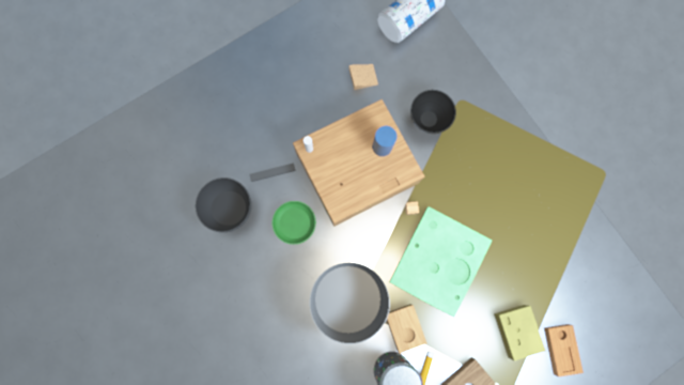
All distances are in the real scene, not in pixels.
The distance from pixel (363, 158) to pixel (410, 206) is 0.127 m.
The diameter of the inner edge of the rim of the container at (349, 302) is 0.126 m.
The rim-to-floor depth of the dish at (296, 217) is 0.014 m.
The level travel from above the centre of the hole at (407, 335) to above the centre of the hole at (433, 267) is 0.126 m.
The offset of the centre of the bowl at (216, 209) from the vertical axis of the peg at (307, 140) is 0.179 m.
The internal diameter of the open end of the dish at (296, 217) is 0.075 m.
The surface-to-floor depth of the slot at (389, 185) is 0.006 m.
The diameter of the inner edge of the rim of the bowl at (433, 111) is 0.080 m.
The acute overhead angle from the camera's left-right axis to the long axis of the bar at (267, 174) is 15°.
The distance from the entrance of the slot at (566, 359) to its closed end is 0.006 m.
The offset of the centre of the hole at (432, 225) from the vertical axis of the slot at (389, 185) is 0.106 m.
